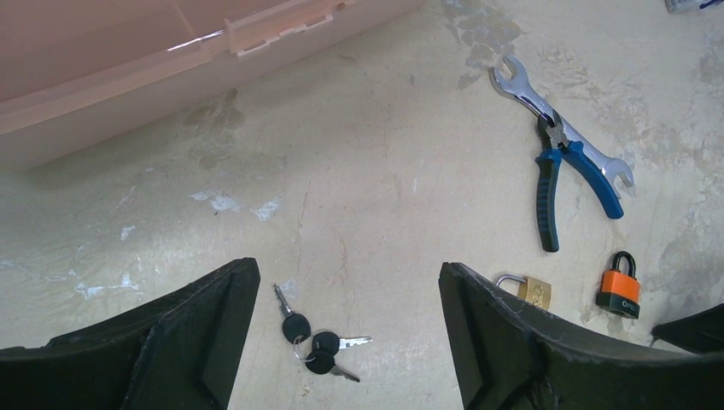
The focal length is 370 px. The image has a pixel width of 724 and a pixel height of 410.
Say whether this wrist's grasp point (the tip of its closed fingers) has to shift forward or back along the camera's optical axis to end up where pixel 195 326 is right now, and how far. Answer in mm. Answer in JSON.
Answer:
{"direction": "back", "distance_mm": 54}

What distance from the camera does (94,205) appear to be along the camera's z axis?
27.8cm

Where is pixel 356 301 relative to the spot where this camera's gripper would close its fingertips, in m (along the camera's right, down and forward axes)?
(-0.002, 0.060, 0.183)

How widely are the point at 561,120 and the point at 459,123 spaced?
119mm

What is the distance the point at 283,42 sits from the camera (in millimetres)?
255

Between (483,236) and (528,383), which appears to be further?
(483,236)

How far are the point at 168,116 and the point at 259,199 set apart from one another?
0.325 feet

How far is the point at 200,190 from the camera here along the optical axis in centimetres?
30.1

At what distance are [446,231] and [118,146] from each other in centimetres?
29.4

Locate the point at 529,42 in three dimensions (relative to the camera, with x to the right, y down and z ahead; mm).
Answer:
(187, -192, 421)

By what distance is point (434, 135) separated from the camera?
371mm

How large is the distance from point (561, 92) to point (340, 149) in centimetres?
28.0

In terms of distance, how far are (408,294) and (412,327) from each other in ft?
0.103

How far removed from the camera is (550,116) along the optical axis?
40.3 centimetres

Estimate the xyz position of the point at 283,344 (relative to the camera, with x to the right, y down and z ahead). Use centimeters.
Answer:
(-7.2, 11.5, 30.9)

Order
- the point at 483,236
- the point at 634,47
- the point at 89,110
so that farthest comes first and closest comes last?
the point at 634,47 > the point at 483,236 > the point at 89,110

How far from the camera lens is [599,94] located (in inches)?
17.55

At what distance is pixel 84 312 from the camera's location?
0.270m

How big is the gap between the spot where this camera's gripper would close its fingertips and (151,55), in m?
0.153

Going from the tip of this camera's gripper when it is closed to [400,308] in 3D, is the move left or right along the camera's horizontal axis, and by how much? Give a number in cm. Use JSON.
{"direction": "right", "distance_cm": 3.9}

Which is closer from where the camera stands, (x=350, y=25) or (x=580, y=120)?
(x=350, y=25)

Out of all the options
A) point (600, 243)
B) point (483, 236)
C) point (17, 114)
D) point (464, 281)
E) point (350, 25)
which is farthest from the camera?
point (600, 243)

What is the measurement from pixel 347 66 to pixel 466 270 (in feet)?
0.908

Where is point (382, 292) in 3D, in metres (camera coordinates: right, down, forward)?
(0.013, 0.078, 0.339)

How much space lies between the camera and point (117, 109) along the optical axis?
0.229 m

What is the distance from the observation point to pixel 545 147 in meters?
0.403
